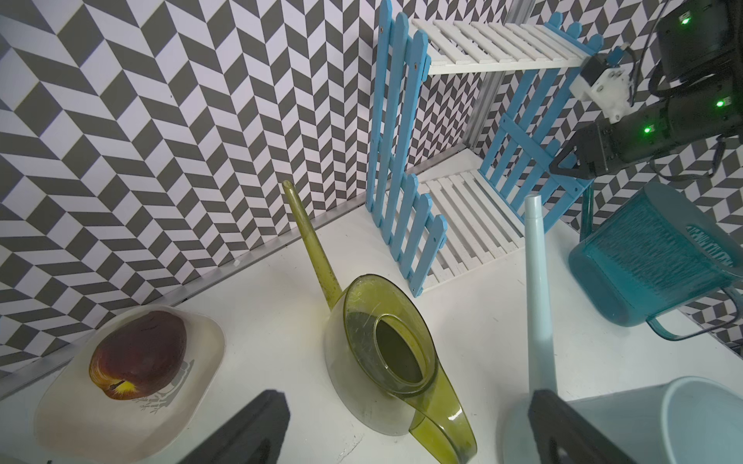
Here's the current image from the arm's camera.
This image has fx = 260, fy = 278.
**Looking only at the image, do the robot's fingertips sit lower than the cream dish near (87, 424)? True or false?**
False.

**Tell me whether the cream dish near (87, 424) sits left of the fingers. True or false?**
true

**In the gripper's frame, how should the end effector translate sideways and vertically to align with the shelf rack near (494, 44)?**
Move the gripper 0.14 m to the right and 0.15 m up.

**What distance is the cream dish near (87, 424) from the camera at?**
Roughly 0.28 m.

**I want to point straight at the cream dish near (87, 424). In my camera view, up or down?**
Should be down.

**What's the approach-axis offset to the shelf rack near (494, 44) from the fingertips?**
0.34 m along the approach axis.

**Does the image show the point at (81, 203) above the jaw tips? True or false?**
True.

